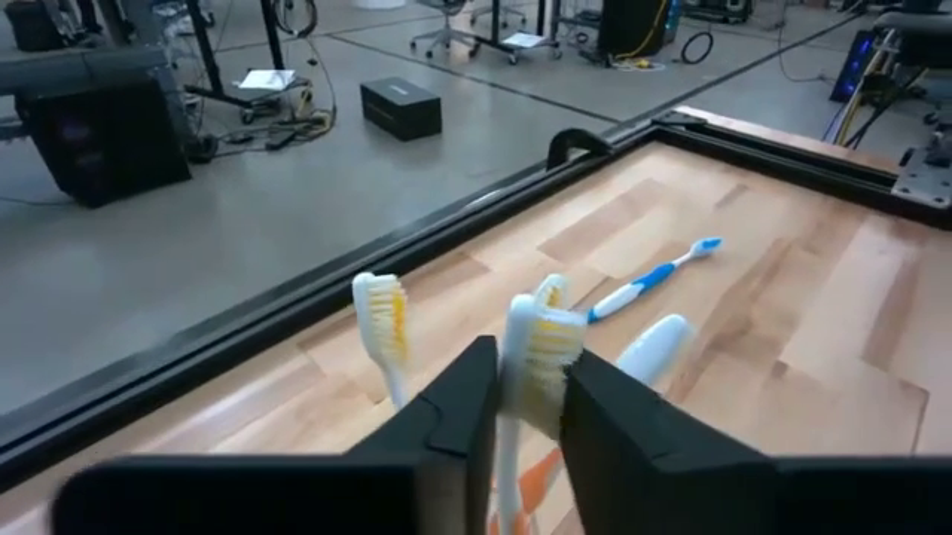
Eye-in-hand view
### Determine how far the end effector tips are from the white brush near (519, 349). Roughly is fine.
Estimated at 1cm.

